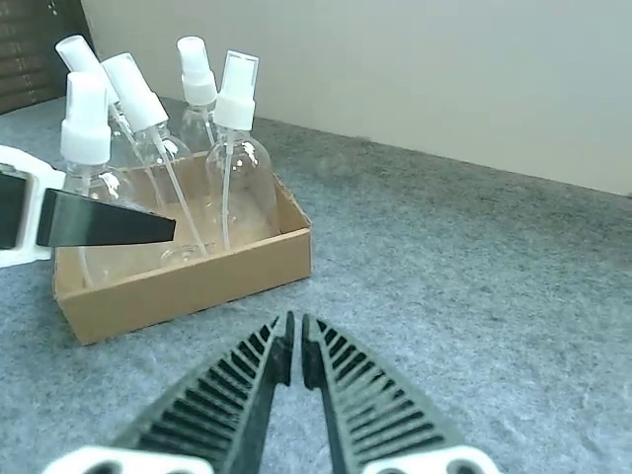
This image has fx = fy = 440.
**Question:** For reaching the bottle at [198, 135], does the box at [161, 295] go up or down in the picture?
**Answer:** Up.

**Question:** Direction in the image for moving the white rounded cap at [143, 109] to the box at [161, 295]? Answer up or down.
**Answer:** Down.

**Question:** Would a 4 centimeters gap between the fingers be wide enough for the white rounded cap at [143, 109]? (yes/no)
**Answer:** Yes.

